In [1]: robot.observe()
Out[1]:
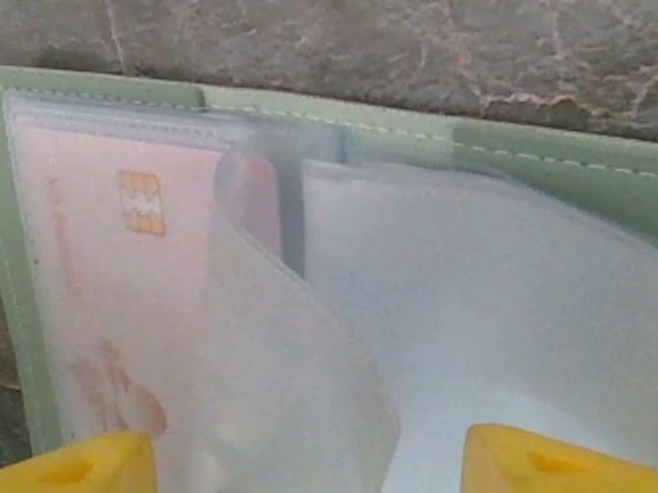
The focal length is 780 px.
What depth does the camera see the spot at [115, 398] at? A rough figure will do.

around 6 inches

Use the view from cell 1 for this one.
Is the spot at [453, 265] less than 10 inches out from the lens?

yes

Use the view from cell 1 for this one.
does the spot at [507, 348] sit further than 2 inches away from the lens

yes

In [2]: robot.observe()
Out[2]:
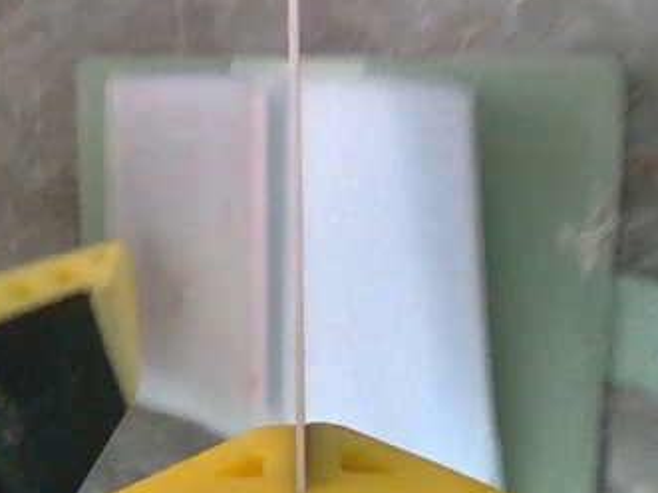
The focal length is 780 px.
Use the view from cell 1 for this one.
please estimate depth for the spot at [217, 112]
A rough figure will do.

around 5 inches

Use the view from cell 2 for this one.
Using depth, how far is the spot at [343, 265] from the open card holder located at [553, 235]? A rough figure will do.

around 2 inches

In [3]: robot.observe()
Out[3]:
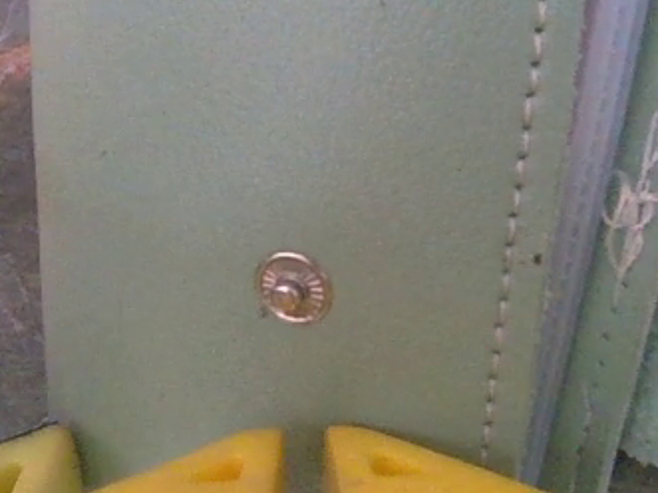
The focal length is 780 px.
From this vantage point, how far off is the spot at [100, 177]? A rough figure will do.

around 4 inches

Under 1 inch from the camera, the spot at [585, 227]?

no

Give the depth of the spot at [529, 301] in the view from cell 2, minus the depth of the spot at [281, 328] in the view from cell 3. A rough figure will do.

3 inches

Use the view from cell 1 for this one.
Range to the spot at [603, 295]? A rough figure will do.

around 4 inches

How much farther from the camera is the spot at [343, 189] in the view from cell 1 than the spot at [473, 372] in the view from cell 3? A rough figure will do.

1 inch

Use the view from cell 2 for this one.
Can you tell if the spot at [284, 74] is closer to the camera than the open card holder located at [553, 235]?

no

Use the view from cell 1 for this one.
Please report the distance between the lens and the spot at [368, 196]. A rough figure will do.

around 4 inches

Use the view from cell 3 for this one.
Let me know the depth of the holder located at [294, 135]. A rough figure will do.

around 3 inches

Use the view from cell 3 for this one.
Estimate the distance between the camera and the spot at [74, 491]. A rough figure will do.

around 4 inches

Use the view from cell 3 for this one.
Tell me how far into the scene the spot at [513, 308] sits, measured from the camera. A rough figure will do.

around 3 inches

